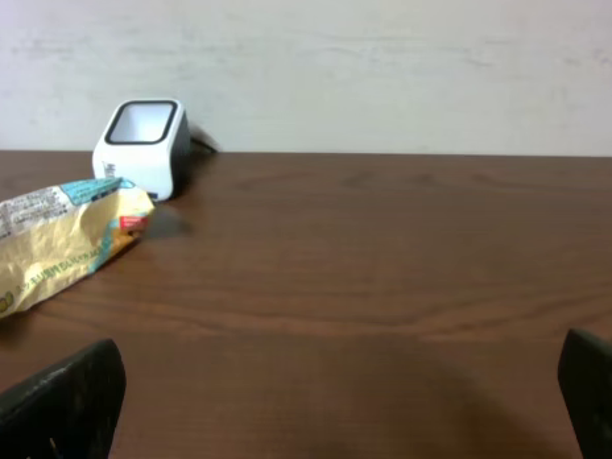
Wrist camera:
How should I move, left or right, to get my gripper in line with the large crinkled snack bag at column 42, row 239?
left
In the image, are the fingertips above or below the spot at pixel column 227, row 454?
above
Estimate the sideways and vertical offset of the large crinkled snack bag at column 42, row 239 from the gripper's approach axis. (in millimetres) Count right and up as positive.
(-239, -87)
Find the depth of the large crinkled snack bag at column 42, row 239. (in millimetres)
346
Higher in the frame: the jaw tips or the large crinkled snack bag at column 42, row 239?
the large crinkled snack bag at column 42, row 239
